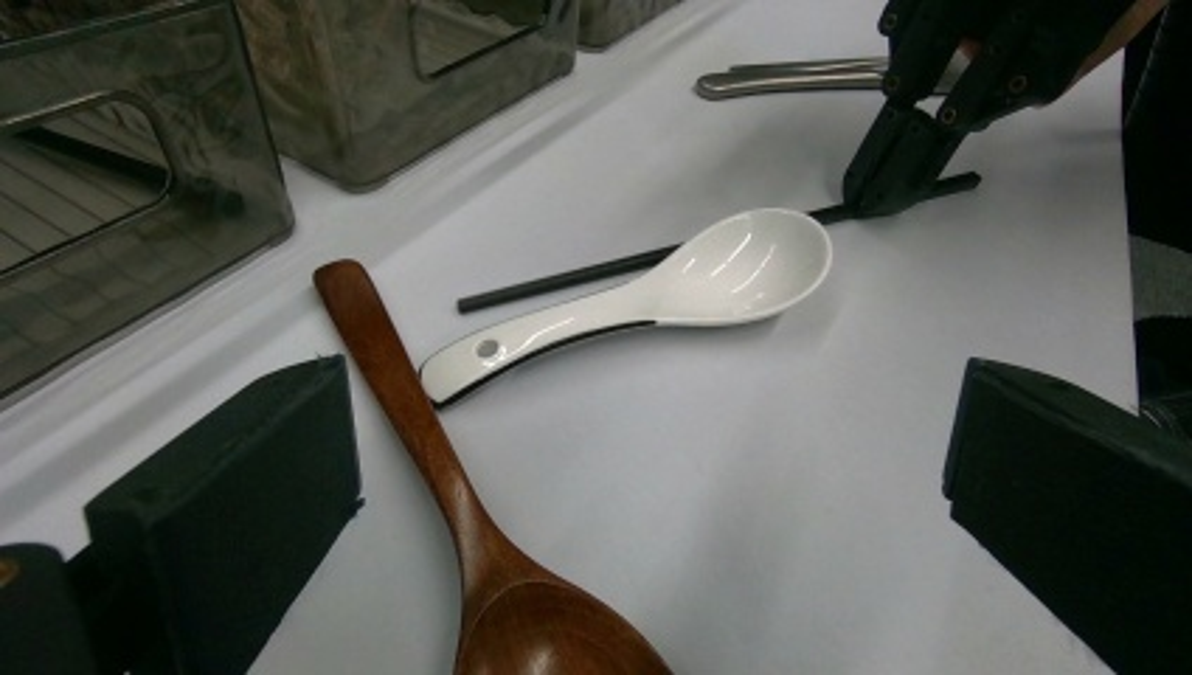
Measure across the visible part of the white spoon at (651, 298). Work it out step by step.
Actual size ≈ 13.2 cm
Endpoints: (422, 376), (827, 240)
Apparent size = √((827 − 422)² + (376 − 240)²) = 427 px
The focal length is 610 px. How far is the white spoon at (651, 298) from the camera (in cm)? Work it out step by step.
Depth = focal length × actual size ÷ apparent size = 610 × 13.2 ÷ 427 = 18.9 cm
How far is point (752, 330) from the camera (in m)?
0.20
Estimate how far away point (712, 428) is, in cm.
17.1
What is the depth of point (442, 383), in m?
0.16
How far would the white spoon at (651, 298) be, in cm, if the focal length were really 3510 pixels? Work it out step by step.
Depth = focal length × actual size ÷ apparent size = 3510 × 13.2 ÷ 427 = 108.5 cm
